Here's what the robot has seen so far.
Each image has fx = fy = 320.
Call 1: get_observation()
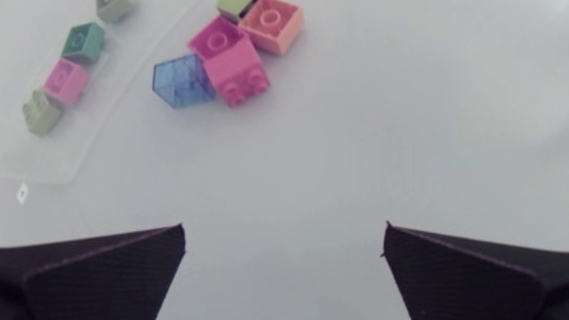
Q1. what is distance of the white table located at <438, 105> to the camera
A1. 18.6 centimetres

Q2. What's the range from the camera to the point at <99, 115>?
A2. 22.4 centimetres

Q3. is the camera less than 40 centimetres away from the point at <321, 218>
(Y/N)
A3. Y

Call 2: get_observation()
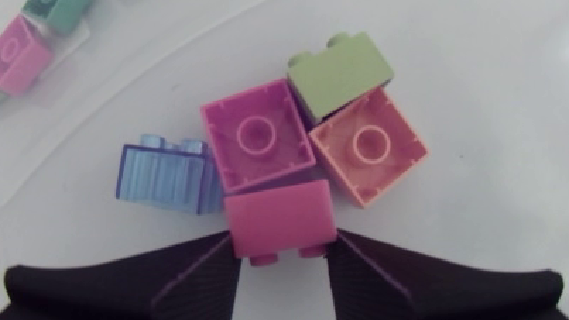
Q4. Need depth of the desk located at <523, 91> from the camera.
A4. 12.9 centimetres

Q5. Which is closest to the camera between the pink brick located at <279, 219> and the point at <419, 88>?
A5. the pink brick located at <279, 219>

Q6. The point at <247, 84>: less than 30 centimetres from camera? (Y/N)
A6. Y

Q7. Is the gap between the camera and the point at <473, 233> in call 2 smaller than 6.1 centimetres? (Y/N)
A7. N

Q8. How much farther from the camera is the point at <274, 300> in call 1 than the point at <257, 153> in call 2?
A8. 6.7 centimetres

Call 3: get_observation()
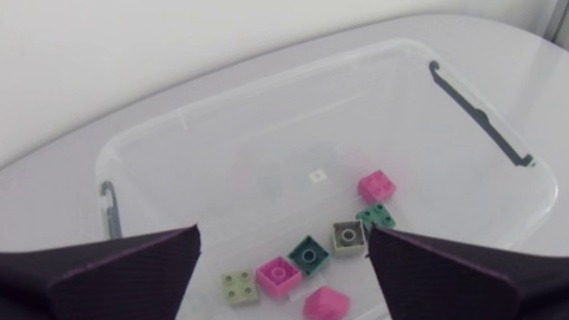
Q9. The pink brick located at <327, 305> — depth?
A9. 25.3 centimetres

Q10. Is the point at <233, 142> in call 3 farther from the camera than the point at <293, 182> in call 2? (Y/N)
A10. Y

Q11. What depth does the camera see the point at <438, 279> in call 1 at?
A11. 7.2 centimetres

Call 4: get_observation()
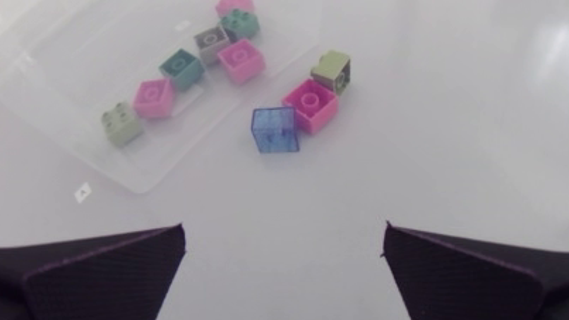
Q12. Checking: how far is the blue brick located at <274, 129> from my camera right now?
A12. 22.5 centimetres

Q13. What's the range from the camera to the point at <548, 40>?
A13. 27.4 centimetres

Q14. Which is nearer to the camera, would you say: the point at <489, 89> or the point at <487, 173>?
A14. the point at <487, 173>

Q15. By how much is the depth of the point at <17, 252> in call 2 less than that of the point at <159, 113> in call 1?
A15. 8.8 centimetres

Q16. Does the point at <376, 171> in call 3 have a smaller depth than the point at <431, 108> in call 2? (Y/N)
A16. N

